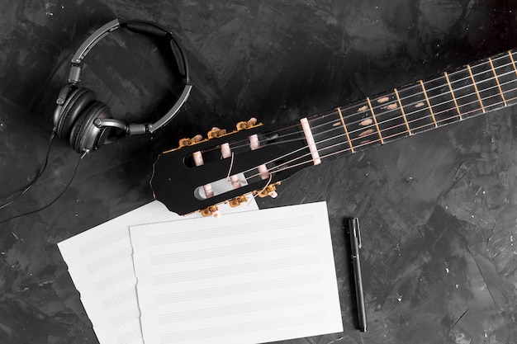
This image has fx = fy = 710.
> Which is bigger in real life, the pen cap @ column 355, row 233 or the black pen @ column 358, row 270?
The black pen is physically larger.
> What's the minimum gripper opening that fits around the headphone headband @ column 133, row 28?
Just about 14.0 cm.
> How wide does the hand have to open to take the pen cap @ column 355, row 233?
About 1.2 cm, judging by the image.
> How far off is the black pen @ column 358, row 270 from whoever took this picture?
About 86.5 cm from the camera.
